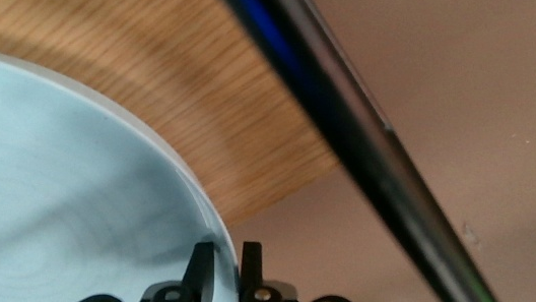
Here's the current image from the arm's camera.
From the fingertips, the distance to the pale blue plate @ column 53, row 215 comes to 74 mm.
